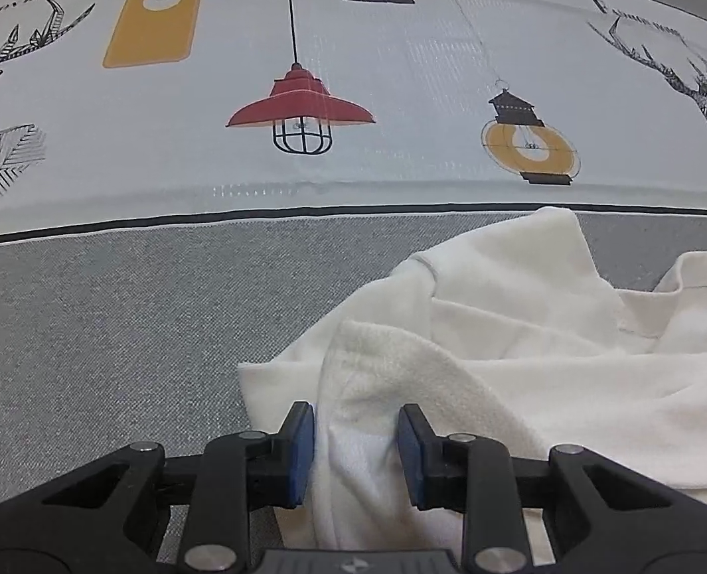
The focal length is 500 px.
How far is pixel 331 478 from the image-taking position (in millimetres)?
139

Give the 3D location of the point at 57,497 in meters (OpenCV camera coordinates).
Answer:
(-0.052, 0.037, 0.070)

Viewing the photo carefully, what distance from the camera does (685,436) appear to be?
171 mm

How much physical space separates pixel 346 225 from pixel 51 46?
0.267m

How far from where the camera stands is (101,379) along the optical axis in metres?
0.186

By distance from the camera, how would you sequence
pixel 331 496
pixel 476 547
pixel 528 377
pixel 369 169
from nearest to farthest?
pixel 476 547 < pixel 331 496 < pixel 528 377 < pixel 369 169

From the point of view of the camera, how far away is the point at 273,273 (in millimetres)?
218

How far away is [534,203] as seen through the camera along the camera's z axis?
258 millimetres

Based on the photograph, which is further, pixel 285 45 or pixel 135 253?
pixel 285 45

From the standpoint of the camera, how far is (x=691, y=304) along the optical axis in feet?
0.726

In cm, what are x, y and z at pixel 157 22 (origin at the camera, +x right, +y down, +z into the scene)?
(-14.2, -19.2, 30.0)

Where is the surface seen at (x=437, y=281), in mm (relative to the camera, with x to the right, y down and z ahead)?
(33, -2, 190)

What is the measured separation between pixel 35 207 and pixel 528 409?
25.3 cm

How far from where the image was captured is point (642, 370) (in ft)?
0.609

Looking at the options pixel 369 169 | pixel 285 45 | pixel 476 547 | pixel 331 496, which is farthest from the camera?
pixel 285 45

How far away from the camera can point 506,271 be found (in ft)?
0.654

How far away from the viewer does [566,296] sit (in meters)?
0.203

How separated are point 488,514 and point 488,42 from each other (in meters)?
0.351

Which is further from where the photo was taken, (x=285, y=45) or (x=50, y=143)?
(x=285, y=45)

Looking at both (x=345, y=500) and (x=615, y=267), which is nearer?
(x=345, y=500)

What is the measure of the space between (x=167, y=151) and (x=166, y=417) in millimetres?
141

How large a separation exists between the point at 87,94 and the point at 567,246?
0.940 ft

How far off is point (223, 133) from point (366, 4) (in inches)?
6.87
